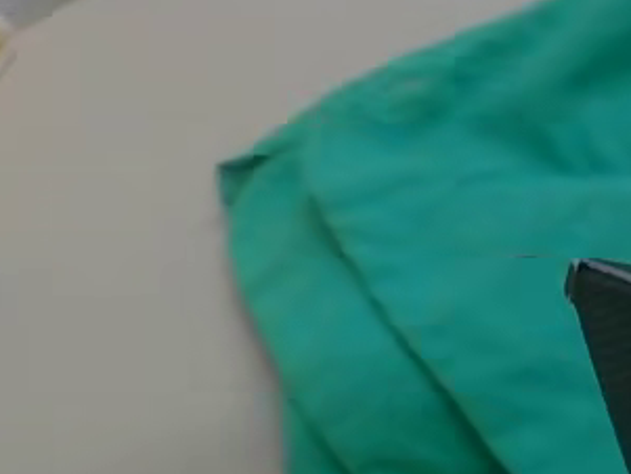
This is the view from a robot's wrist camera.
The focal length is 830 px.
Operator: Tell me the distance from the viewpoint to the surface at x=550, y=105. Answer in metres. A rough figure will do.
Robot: 0.25 metres
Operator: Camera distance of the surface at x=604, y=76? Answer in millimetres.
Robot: 253 millimetres
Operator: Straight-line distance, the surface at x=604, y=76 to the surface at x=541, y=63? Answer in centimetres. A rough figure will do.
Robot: 2 centimetres
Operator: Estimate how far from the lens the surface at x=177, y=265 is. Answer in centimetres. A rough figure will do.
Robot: 28 centimetres
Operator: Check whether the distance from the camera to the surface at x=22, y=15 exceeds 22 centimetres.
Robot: yep
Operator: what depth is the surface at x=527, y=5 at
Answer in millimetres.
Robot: 318 millimetres
